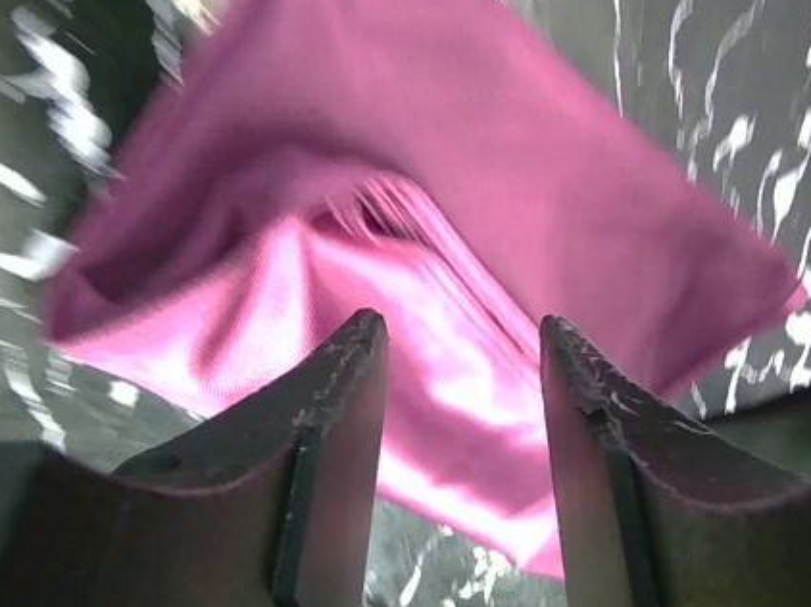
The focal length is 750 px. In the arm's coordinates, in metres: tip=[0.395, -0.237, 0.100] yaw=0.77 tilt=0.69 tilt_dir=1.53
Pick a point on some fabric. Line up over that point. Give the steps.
Fabric: pixel (373, 143)
Where the gripper would land: (330, 206)
Error right in the picture: about 0.016 m
Error up in the picture: about 0.015 m
Picture right, in the arm's axes = (cos(yaw), sin(yaw)) = (cos(0.77), sin(0.77)) = (0.718, 0.696)
Picture up, in the arm's axes = (-sin(yaw), cos(yaw)) = (-0.696, 0.718)
Move = error right * picture right + error up * picture up = 0.016 * (0.718, 0.696) + 0.015 * (-0.696, 0.718) = (0.001, 0.022) m
New position = tip + move = (0.395, -0.237) + (0.001, 0.022) = (0.396, -0.215) m
Distance to move = sqrt(0.001^2 + 0.022^2) = 0.022 m
Lined up before moving (within 0.02 m)? 0.022 >= 0.02, so no
